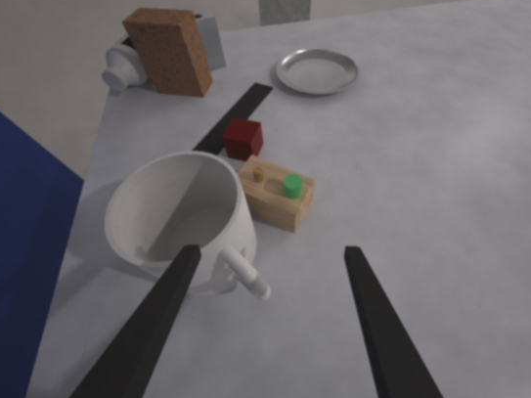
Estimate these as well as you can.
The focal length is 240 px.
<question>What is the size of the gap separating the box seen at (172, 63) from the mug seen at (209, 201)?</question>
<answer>19.4 centimeters</answer>
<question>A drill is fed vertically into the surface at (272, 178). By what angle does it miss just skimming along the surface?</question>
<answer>90°</answer>
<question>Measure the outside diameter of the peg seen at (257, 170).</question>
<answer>0.9 centimeters</answer>
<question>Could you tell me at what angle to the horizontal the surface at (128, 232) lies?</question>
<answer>90°</answer>
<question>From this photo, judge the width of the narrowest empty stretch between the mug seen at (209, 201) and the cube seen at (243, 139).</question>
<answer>6.5 centimeters</answer>
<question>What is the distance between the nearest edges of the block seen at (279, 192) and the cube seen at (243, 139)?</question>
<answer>2.0 centimeters</answer>
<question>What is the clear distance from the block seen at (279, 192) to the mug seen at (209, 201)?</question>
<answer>0.5 centimeters</answer>
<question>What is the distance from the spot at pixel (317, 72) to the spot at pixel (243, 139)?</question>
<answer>20.9 centimeters</answer>
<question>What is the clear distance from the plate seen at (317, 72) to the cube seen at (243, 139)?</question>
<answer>10.5 centimeters</answer>
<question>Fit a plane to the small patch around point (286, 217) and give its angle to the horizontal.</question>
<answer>89°</answer>
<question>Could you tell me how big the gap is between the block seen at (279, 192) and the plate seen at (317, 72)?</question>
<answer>15.6 centimeters</answer>
